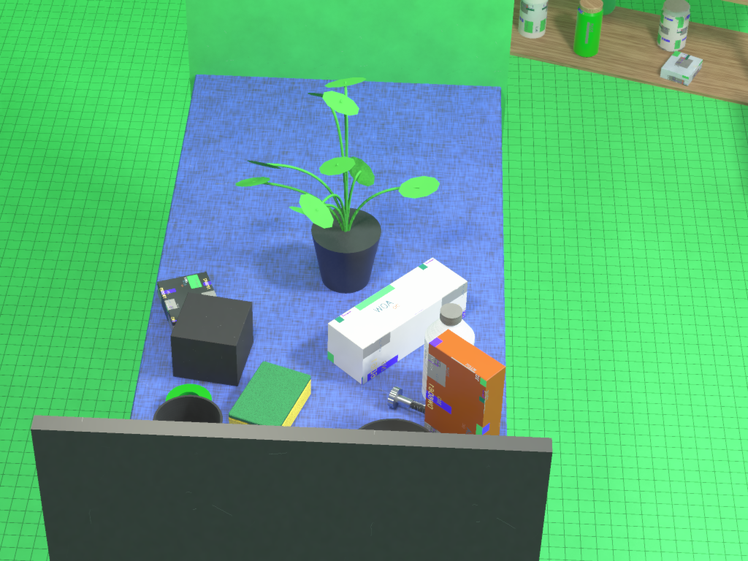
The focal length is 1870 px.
How far away from the viewer does the sponge @ <272, 397> sit?
2.52 metres.
How far away from the viewer does the bolt @ <403, 400> sit?
2.54 metres.
How far away from the viewer does the box @ <462, 388> sit?
2.40 metres.
